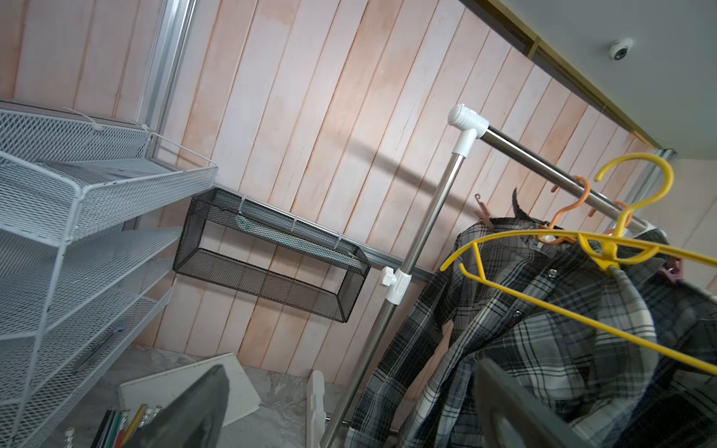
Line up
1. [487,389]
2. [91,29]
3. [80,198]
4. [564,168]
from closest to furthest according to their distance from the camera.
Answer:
[487,389], [80,198], [91,29], [564,168]

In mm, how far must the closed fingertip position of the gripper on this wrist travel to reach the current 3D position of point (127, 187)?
289

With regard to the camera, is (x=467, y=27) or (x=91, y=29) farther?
(x=467, y=27)

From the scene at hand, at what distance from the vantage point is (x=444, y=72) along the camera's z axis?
1.871 ft

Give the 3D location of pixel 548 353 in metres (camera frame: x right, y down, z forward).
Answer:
(0.268, 0.158, 0.341)

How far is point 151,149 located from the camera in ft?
1.481

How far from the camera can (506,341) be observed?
0.372 metres

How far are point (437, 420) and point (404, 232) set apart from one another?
373mm

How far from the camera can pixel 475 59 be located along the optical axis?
57.6cm

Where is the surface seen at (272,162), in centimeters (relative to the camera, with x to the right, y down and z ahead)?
(-16.6, -13.1, 52.4)

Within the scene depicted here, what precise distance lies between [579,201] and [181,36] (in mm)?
698

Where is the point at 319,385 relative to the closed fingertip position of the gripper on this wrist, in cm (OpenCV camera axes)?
(-8.0, 30.5, 51.6)

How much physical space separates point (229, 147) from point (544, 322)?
600 millimetres

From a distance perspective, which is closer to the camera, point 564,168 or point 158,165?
point 158,165

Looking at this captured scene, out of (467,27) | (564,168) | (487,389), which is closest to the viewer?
(487,389)

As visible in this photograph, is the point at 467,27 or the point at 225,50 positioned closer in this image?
the point at 225,50

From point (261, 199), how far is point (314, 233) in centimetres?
13.1

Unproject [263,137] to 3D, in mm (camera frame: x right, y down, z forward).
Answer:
(-179, -173, 505)

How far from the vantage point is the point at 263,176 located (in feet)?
1.726

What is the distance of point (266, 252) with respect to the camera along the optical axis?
1.972 ft

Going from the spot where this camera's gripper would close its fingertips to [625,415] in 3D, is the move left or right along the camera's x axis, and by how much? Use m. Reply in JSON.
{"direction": "right", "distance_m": 0.302}

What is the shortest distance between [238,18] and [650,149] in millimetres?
1096

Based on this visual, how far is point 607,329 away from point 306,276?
538 mm

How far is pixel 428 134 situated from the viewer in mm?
601

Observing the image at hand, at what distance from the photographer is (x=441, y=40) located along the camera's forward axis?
21.60 inches

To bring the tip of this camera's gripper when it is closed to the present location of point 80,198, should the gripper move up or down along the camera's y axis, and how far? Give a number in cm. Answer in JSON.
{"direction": "up", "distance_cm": 7.4}

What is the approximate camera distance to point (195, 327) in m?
0.603
